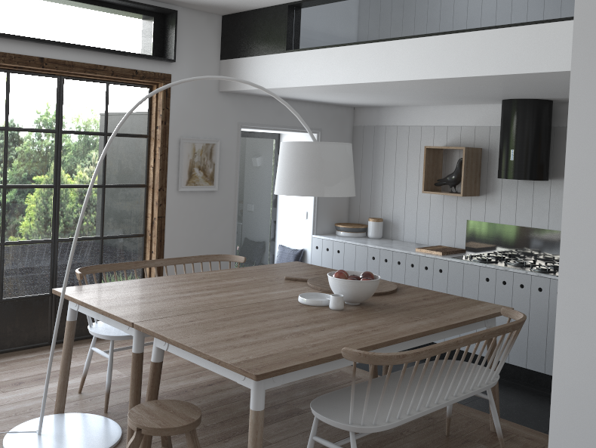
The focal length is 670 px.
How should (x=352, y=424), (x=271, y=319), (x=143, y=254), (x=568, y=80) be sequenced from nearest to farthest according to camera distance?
(x=352, y=424)
(x=271, y=319)
(x=568, y=80)
(x=143, y=254)

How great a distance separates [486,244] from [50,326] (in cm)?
390

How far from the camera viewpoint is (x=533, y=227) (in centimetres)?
597

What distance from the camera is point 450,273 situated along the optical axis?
594 centimetres

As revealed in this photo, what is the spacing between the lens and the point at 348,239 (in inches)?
271

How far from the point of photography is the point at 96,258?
18.2 ft

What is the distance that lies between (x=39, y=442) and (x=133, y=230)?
2.41m

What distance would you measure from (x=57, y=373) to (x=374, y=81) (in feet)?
10.0

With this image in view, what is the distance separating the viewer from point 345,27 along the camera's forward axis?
16.5ft

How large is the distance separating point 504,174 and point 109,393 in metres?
3.60

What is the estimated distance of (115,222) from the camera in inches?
222

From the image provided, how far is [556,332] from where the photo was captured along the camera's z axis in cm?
207

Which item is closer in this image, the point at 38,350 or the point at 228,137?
the point at 38,350

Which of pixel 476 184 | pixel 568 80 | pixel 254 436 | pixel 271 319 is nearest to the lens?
pixel 254 436

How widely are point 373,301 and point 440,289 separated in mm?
2129

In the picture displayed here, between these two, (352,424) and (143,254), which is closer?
(352,424)

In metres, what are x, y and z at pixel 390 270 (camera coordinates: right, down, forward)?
(0.88, 0.44, 6.41)

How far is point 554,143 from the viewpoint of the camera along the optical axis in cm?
579

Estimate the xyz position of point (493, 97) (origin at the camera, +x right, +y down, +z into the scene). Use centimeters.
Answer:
(162, -105, 551)

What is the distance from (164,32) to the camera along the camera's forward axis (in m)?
5.70

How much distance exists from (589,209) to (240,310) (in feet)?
7.00

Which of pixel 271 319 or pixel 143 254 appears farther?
pixel 143 254

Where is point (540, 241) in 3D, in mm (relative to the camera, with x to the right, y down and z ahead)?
(2126, 147, 5930)
